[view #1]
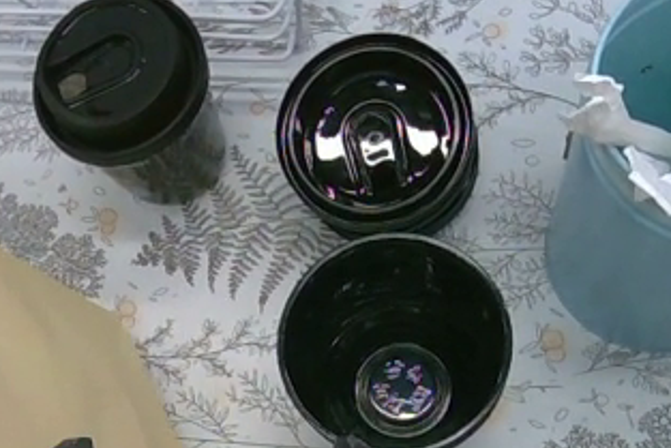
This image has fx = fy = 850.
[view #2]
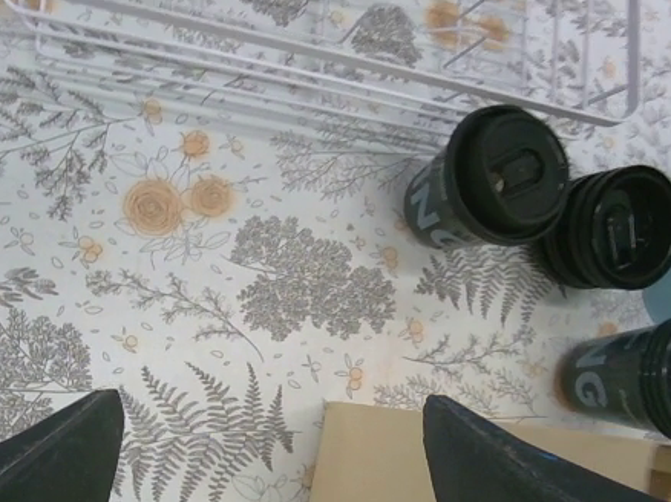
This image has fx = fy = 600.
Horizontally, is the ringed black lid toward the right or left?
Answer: right
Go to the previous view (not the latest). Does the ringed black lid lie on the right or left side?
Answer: left
